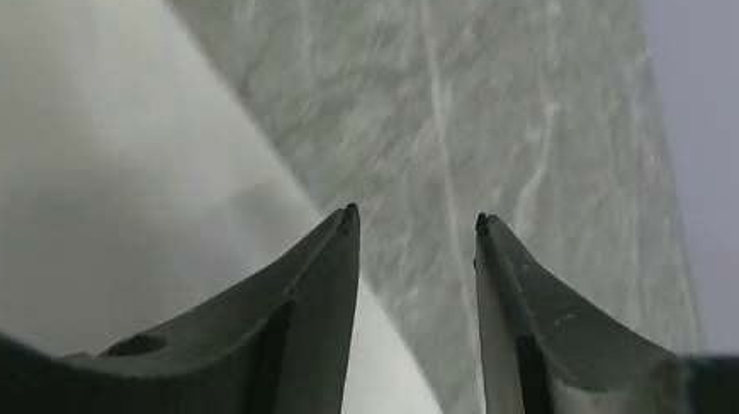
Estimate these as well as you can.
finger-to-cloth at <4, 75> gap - 9cm
